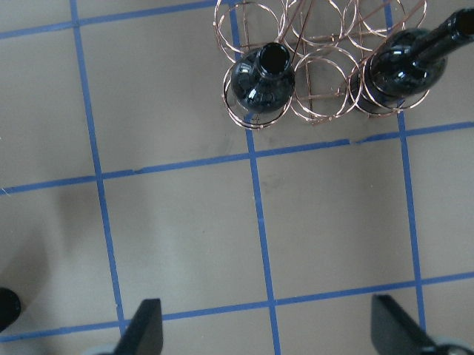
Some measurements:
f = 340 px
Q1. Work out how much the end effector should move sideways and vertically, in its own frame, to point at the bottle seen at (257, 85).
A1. 0.3in right, 5.1in up

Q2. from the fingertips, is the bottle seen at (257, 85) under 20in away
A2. Yes

